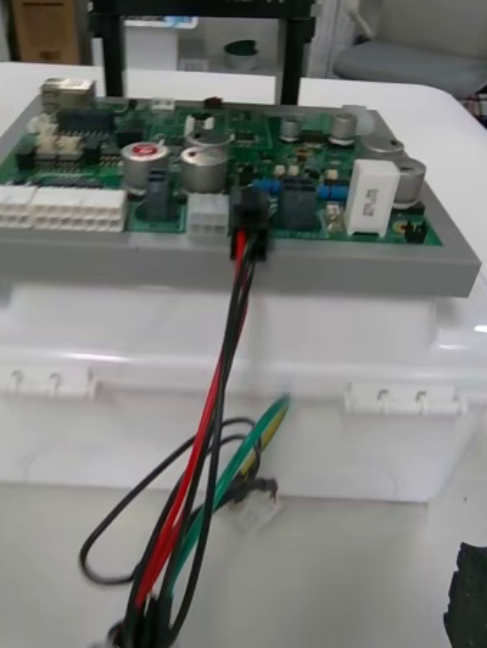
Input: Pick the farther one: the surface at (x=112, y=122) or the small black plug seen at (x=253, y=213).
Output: surface at (x=112, y=122)
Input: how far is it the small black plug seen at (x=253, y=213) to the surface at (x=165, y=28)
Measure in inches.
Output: 101
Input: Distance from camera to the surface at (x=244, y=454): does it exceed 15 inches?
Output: no
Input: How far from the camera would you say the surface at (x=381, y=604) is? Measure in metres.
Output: 0.24
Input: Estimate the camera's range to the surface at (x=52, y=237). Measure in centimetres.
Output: 19
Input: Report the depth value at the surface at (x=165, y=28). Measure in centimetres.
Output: 240
